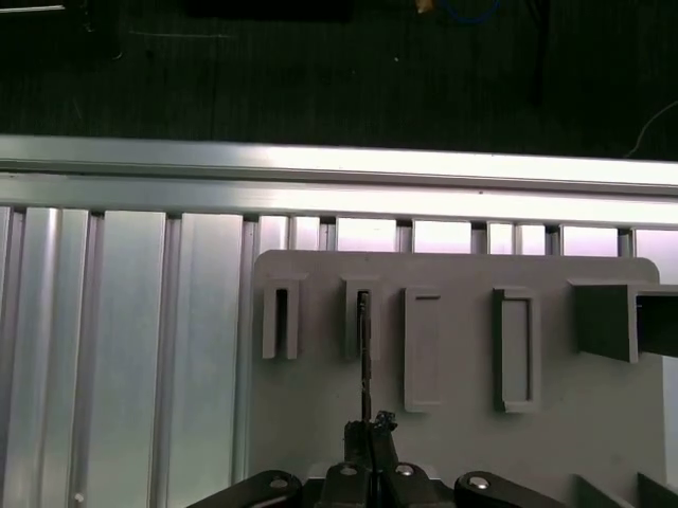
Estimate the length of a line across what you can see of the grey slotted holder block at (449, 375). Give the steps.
Physical size: about 20.7 cm
Edges: (252, 371), (661, 381)
Size in pixels = sqrt((661 - 252)^2 + (381 - 371)^2) = 409 px
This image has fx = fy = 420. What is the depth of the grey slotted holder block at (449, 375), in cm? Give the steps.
Distance from the camera = focal length * physical size / size in pixels = 420 * 20.7 / 409 = 21.3 cm
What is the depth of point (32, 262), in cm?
21.0
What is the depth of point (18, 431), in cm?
20.5
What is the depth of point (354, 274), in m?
0.21
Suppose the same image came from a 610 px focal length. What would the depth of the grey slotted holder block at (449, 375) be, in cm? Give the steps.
Distance from the camera = focal length * physical size / size in pixels = 610 * 20.7 / 409 = 30.9 cm
